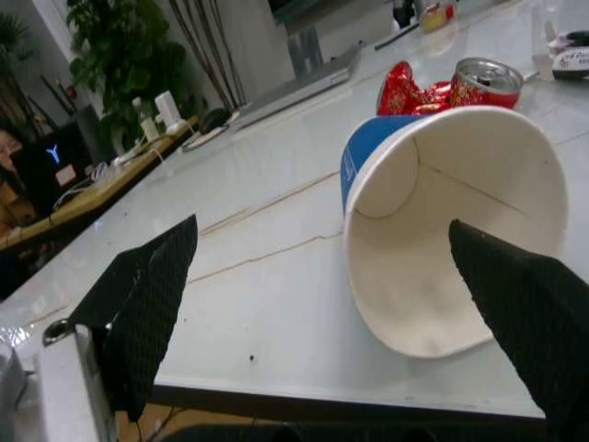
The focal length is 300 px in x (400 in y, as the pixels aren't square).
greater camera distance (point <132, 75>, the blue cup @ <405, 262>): point <132, 75>
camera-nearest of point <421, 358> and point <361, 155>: point <421, 358>
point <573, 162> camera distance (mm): 186
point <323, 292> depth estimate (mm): 206
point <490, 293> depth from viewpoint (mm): 95
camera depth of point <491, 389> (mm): 122
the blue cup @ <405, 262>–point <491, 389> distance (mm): 73
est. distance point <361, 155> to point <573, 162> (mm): 140
